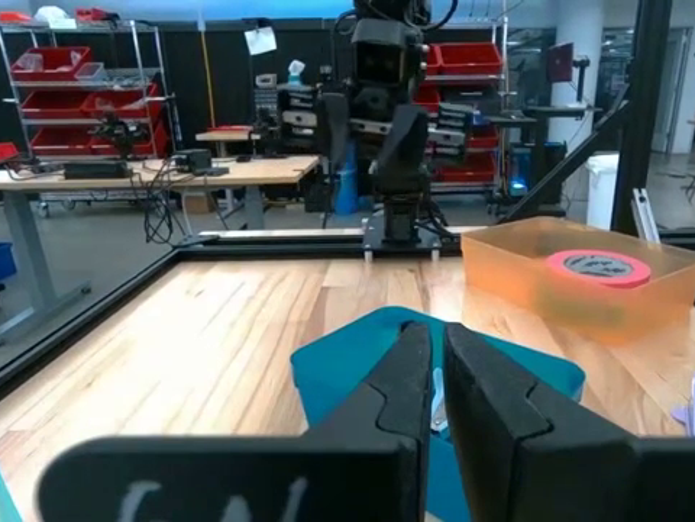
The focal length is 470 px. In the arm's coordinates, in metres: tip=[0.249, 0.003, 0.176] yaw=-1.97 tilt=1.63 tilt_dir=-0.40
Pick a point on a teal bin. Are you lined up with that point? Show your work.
Teal bin: pixel (332, 363)
Going straight down, the gripper lands: below the image
Error right in the image ≈ -0.062 m
Error up in the image ≈ 0.235 m
Image right, in the arm's axes = (cos(yaw), sin(yaw)) = (cos(-1.97), sin(-1.97)) = (-0.389, -0.921)
Image up, in the arm's axes = (-sin(yaw), cos(yaw)) = (0.921, -0.389)
Move = error right × image right + error up × image up = -0.062 × (-0.389, -0.921) + 0.235 × (0.921, -0.389) = (0.241, -0.034) m
New position = tip + move = (0.249, 0.003) + (0.241, -0.034) = (0.490, -0.031) m
Length of the move = √(0.241² + (-0.034)²) = 0.243 m
Lined up (within 0.02 m)? 0.243 ≥ 0.02, so no
